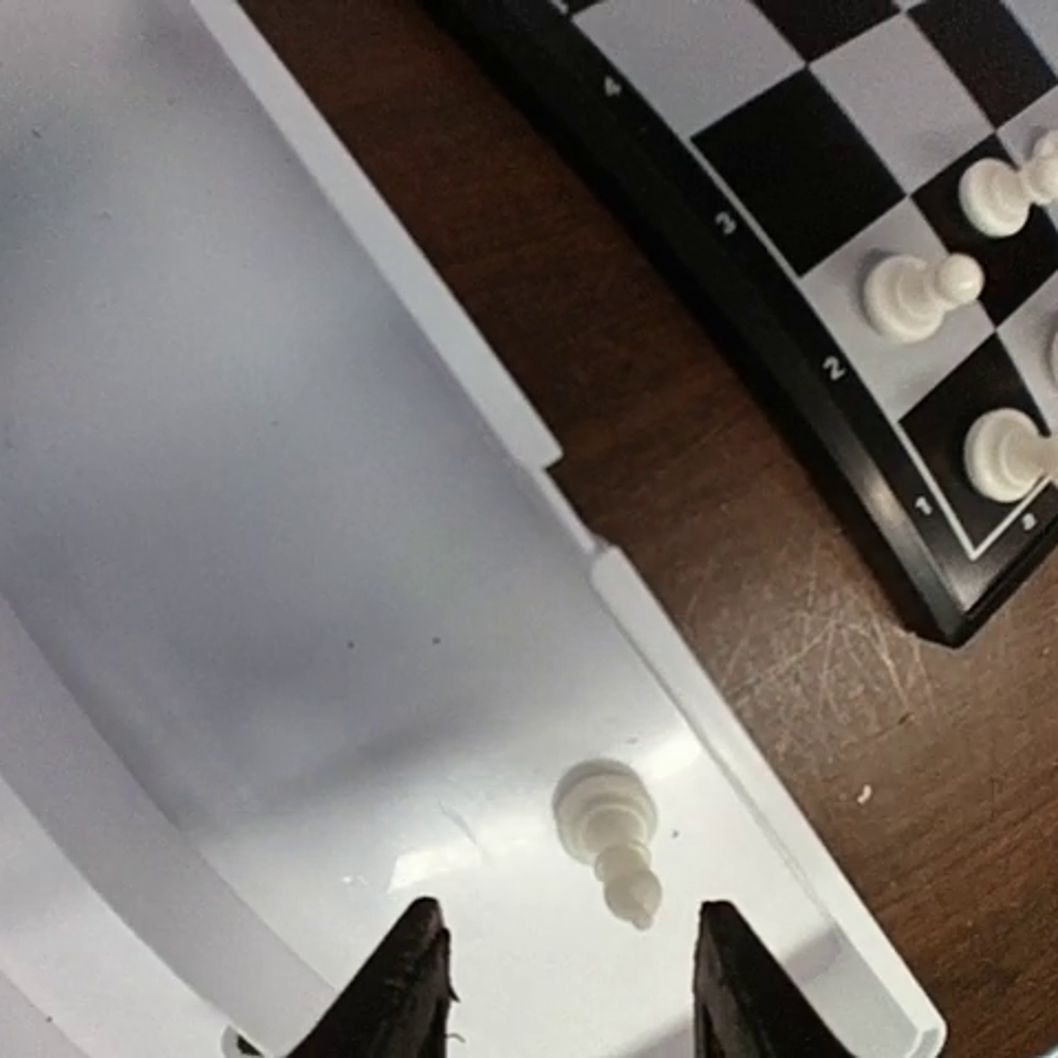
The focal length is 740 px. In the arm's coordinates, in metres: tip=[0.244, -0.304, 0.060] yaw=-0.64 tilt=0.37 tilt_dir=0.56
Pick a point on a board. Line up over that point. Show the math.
Board: at (779, 144)
Spot straight below the gripper: (542, 802)
Gap right in the image ≈ 0.041 m
Gap up in the image ≈ 0.124 m
Image right, in the arm's axes = (cos(yaw), sin(yaw)) = (cos(-0.64), sin(-0.64)) = (0.802, -0.597)
Image up, in the arm's axes = (-sin(yaw), cos(yaw)) = (0.597, 0.802)
Move = gap right · image right + gap up · image up = 0.041 · (0.802, -0.597) + 0.124 · (0.597, 0.802) = (0.107, 0.075) m
Target = tip + move = (0.244, -0.304) + (0.107, 0.075) = (0.351, -0.229) m
Length of the move = √(0.107² + 0.075²) = 0.131 m
Lined up before moving (within 0.02 m)? 0.131 ≥ 0.02, so no
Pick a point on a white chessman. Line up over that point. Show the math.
White chessman: at (1010, 457)
Spot straight below the gripper: (542, 802)
Gap right in the image ≈ 0.084 m
Gap up in the image ≈ 0.068 m
Image right, in the arm's axes = (cos(yaw), sin(yaw)) = (cos(-0.64), sin(-0.64)) = (0.802, -0.597)
Image up, in the arm's axes = (-sin(yaw), cos(yaw)) = (0.597, 0.802)
Move = gap right · image right + gap up · image up = 0.084 · (0.802, -0.597) + 0.068 · (0.597, 0.802) = (0.108, 0.004) m
Target = tip + move = (0.244, -0.304) + (0.108, 0.004) = (0.352, -0.300) m
Length of the move = √(0.108² + 0.004²) = 0.108 m
Lined up before moving (within 0.02 m)? 0.108 ≥ 0.02, so no
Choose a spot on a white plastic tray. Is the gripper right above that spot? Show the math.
White plastic tray: at (241, 638)
Spot straight below the gripper: (542, 802)
Gap right in the image ≈ -0.056 m
Gap up in the image ≈ 0.034 m
Image right, in the arm's axes = (cos(yaw), sin(yaw)) = (cos(-0.64), sin(-0.64)) = (0.802, -0.597)
Image up, in the arm's axes = (-sin(yaw), cos(yaw)) = (0.597, 0.802)
Move = gap right · image right + gap up · image up = -0.056 · (0.802, -0.597) + 0.034 · (0.597, 0.802) = (-0.025, 0.061) m
Target = tip + move = (0.244, -0.304) + (-0.025, 0.061) = (0.219, -0.243) m
Length of the move = √((-0.025)² + 0.061²) = 0.066 m
Lined up (within 0.02 m)? 0.066 ≥ 0.02, so no
